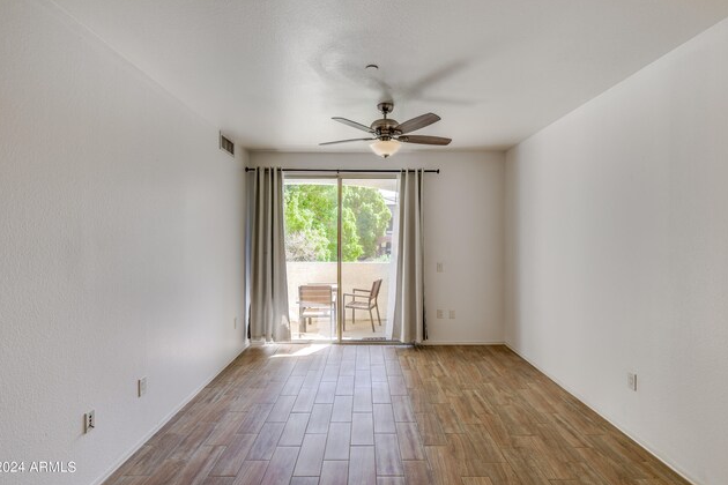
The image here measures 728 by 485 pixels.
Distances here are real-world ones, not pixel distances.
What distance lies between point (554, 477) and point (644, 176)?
198cm

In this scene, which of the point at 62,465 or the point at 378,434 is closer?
the point at 62,465

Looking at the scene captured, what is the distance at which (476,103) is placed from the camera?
3.16m

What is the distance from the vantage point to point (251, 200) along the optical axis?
192 inches

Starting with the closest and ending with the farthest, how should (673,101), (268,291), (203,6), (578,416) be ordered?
(203,6), (673,101), (578,416), (268,291)

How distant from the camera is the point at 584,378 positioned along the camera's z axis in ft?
10.5

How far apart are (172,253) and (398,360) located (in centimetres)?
262

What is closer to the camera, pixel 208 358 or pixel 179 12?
pixel 179 12

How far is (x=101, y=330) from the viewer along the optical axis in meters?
2.12

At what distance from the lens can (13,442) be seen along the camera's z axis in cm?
160

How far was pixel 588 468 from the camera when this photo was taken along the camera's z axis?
7.39 feet

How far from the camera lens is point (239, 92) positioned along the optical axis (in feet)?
9.52

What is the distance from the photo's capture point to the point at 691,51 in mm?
2138

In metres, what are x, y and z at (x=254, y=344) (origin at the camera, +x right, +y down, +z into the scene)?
(-1.41, 1.32, 4.89)

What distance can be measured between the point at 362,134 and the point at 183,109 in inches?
68.7

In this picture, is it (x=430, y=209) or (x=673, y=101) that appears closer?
(x=673, y=101)

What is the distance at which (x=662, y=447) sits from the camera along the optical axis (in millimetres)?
2340

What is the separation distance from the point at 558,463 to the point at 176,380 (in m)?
2.76

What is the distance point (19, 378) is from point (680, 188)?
352 cm

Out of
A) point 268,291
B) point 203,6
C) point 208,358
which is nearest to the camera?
point 203,6

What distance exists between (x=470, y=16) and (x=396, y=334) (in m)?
3.79

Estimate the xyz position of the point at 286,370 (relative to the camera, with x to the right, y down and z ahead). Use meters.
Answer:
(-0.82, 1.34, 3.96)

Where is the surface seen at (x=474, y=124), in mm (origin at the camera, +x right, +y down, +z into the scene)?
(1088, -1167, 3739)
